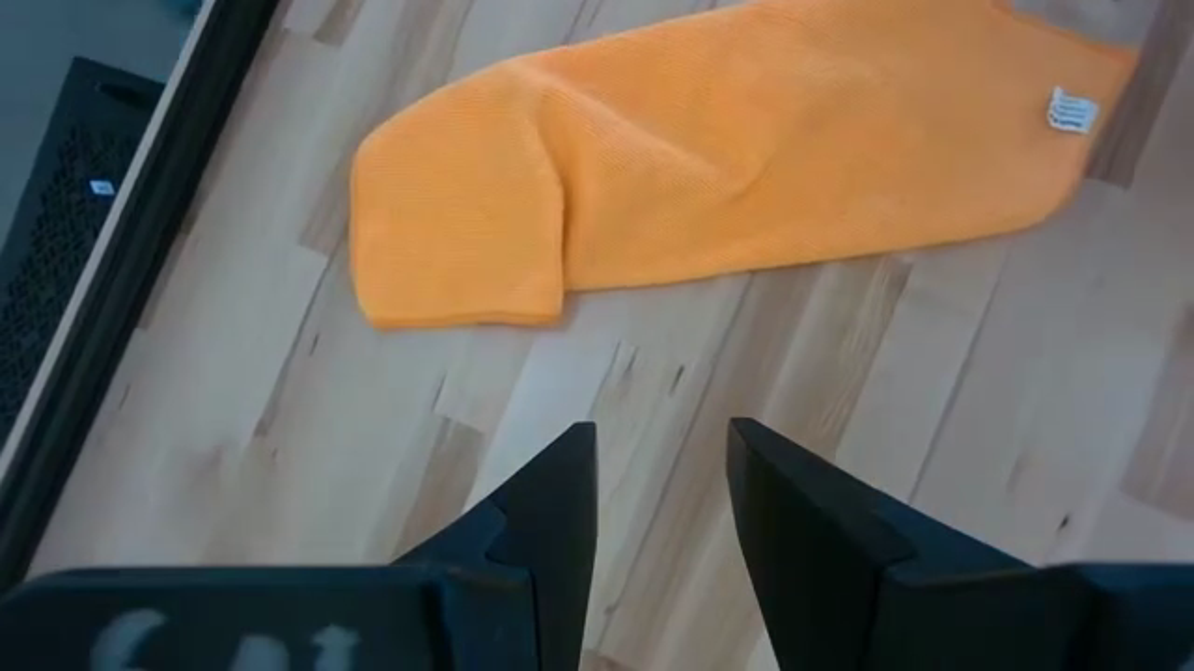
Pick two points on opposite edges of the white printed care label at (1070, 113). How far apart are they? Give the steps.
Real size ≈ 2.4 cm
Edge pixels: (1049, 104), (1092, 122)
Size in the image = √((1092 − 1049)² + (122 − 104)²) = 47 px
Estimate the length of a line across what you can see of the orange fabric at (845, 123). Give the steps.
Real size ≈ 43.6 cm
Edge pixels: (352, 220), (1132, 67)
Size in the image = √((1132 − 352)² + (220 − 67)²) = 795 px
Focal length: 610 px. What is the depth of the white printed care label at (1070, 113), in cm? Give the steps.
Distance from the camera = focal length × real size ÷ size in the image = 610 × 2.4 ÷ 47 = 31.1 cm
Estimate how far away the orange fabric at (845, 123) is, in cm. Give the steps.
Distance from the camera = focal length × real size ÷ size in the image = 610 × 43.6 ÷ 795 = 33.5 cm
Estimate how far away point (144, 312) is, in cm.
35.8
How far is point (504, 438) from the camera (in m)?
0.34
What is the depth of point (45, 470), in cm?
34.5
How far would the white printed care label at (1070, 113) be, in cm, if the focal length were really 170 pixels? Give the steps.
Distance from the camera = focal length × real size ÷ size in the image = 170 × 2.4 ÷ 47 = 8.7 cm
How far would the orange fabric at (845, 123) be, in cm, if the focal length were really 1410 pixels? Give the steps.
Distance from the camera = focal length × real size ÷ size in the image = 1410 × 43.6 ÷ 795 = 77.3 cm
